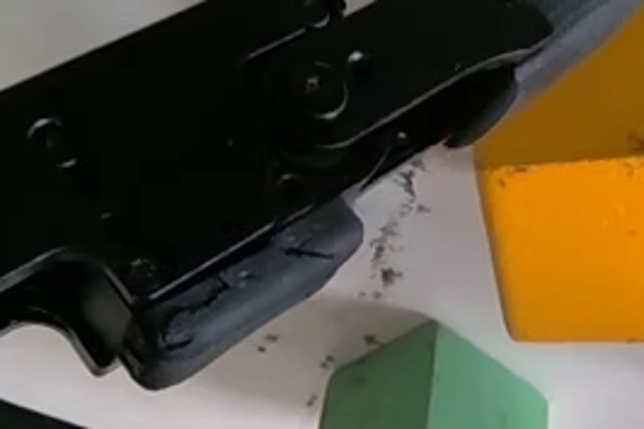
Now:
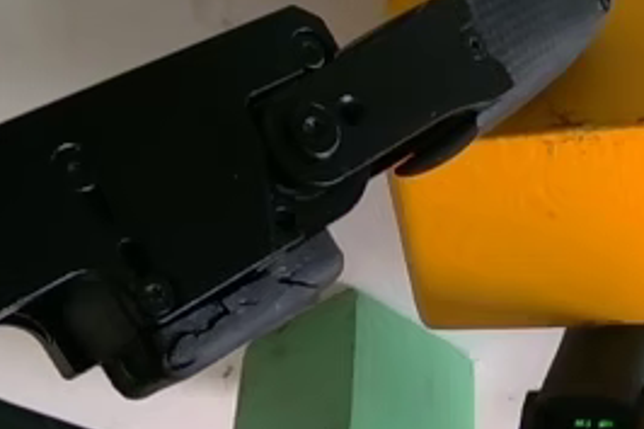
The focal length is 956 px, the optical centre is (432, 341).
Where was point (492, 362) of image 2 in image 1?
[567, 402]
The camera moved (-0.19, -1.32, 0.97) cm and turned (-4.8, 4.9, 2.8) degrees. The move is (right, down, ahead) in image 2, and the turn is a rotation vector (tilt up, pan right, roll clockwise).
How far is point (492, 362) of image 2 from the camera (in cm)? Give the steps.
Same point in image 1: (567, 402)
Lens distortion: small
With the camera's turn undone = (567, 402) rotated by (4.8, -4.9, -2.8) degrees = (485, 317)
Shift in y = 317 − 362 = -45 px
Pixels from centre = 317 − 341 = -24 px
Depth = (focal length × move down − pixels from centre × move ahead) ÷ shift = (956 × (-1.32) − (-24) × 0.97) ÷ (-45) = (-1261.92 − (-23.28)) ÷ (-45) = -1238.64 ÷ (-45) = 27.5 cm
